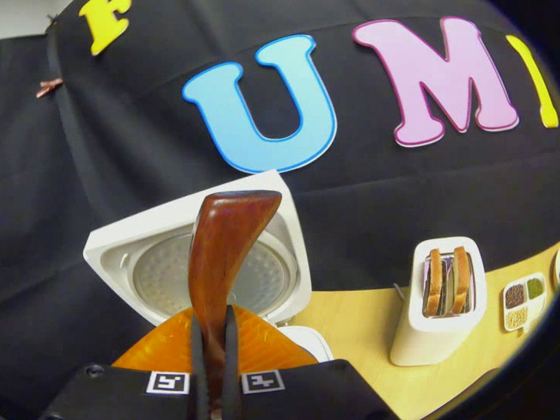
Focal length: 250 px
<question>Where along the depth axis is the wooden spoon at pixel <223, 251>, counting from the camera? Use centimetres. No need to be exact. Spell it out.</question>
<answer>nine centimetres</answer>
<question>Pixel <221, 160> — depth? Use centimetres. No need to be exact. Spell it out.</question>
<answer>fifty-five centimetres</answer>
<question>What's the length of the vector from the wooden spoon at pixel <223, 251> to pixel <301, 197>? Use centimetres. No need to be exact. Spell it out.</question>
<answer>forty-eight centimetres</answer>
<question>I want to know how far pixel <225, 75> is from pixel <176, 92>. Use centimetres. No need to be exact. Spell it out.</question>
<answer>thirteen centimetres</answer>
<question>What's the depth to pixel <330, 162>? Use centimetres. No need to be exact. Spell it out.</question>
<answer>fifty-two centimetres</answer>
<question>I want to know how far pixel <176, 92> is from the camera. Use centimetres. No need to be exact. Spell it out.</question>
<answer>forty-seven centimetres</answer>
<question>Tell which is farther away: pixel <151, 370> or pixel <62, 348>.</question>
<answer>pixel <62, 348></answer>
